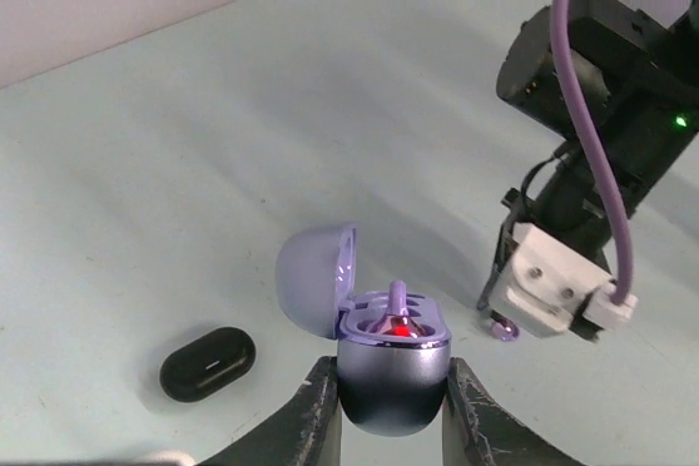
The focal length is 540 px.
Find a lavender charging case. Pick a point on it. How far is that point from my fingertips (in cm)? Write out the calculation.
Where the fingertips would meet: pixel (398, 370), depth ~ 14.9 cm
Lavender charging case: pixel (391, 366), depth ~ 12.0 cm
Forward = object depth - fingertip depth = 12.0 - 14.9 = -2.9 cm
Right of the fingertips ~ -0.1 cm
Down from the fingertips ~ -0.5 cm
Straight-line distance = sqrt(forward**2 + right**2 + down**2) = sqrt((-2.9)**2 + (-0.1)**2 + (-0.5)**2) = 2.9 cm
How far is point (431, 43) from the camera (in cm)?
64.6
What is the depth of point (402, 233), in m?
0.49
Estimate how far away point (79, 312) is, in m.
0.39
